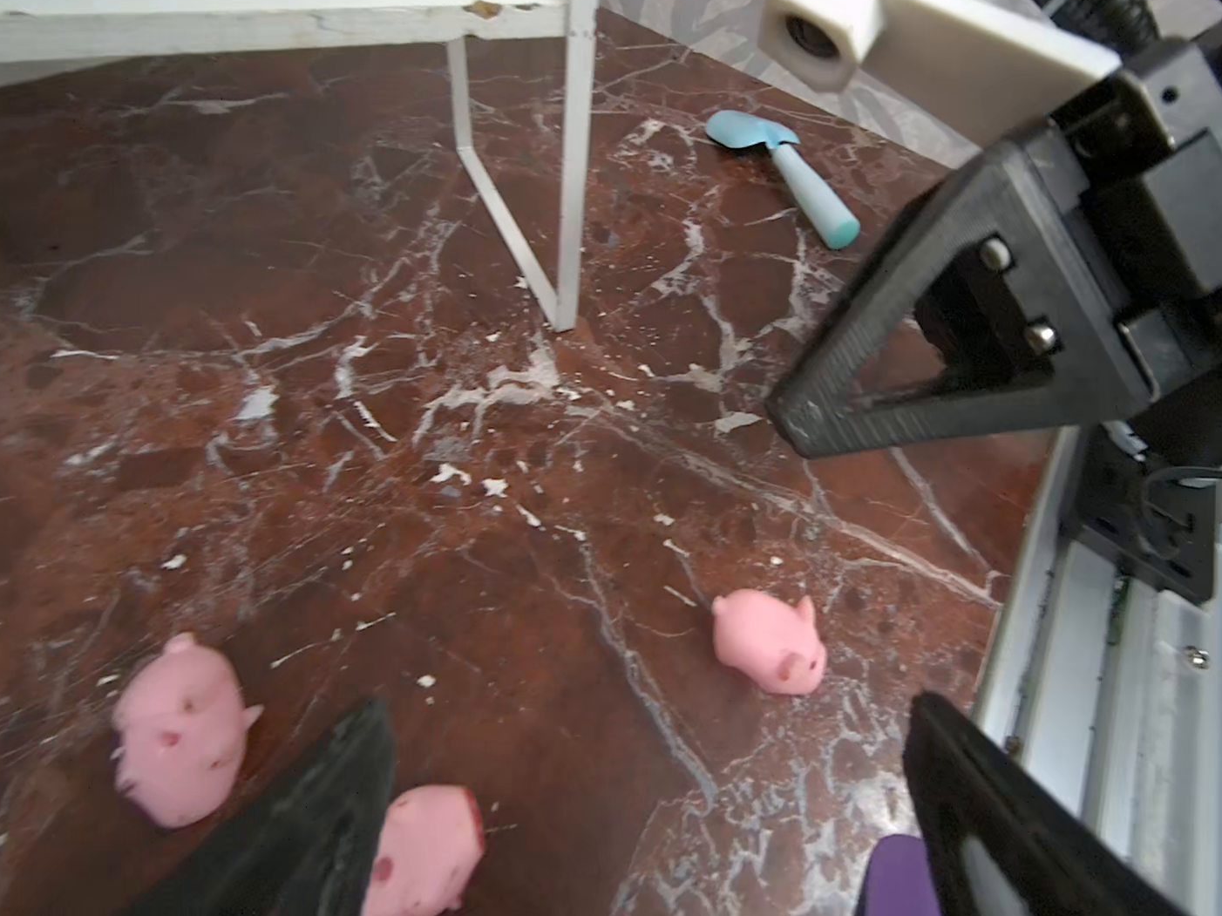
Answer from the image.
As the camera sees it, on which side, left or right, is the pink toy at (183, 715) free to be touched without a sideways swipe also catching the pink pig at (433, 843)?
Left.
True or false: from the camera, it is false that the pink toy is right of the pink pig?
True.
